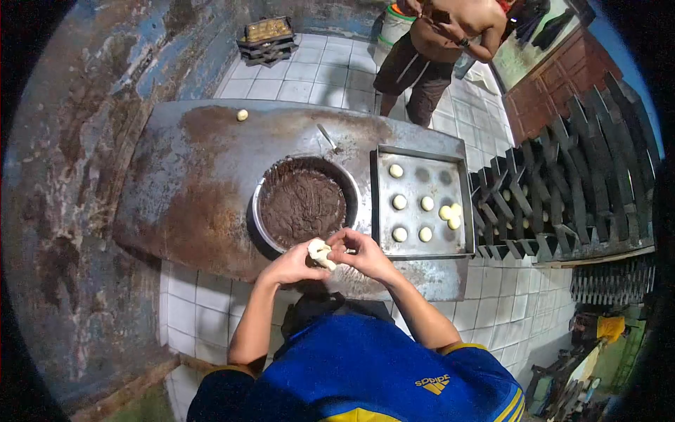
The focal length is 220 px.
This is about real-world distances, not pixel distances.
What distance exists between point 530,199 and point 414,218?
566mm

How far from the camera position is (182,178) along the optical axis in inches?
30.04

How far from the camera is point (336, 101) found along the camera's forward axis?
1.845 m

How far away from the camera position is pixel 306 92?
5.902 feet

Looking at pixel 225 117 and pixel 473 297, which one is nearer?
pixel 225 117

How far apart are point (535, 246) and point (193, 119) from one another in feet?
6.085

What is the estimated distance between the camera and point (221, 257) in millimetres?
736

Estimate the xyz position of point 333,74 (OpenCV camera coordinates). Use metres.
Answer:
(-0.039, -1.429, 1.909)

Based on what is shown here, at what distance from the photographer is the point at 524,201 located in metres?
0.702

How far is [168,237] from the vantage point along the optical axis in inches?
27.83

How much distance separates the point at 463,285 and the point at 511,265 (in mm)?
1530

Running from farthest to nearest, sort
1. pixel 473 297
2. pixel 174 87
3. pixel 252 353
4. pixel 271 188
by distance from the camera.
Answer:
pixel 473 297 → pixel 174 87 → pixel 271 188 → pixel 252 353

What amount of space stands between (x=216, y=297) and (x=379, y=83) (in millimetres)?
1826

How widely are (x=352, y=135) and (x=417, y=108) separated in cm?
58.0

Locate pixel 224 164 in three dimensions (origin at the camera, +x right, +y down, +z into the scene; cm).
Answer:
(-46.7, -20.8, 80.7)

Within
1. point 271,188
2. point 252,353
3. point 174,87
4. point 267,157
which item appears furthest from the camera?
point 174,87

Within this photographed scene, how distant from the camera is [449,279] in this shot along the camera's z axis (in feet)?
2.692

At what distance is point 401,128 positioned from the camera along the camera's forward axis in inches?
37.08

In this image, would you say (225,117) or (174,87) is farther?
(174,87)

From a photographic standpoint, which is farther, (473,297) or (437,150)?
(473,297)

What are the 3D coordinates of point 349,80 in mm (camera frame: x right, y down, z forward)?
(126, -1352, 1909)

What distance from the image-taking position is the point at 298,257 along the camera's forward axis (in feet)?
1.463

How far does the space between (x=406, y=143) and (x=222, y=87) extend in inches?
73.29
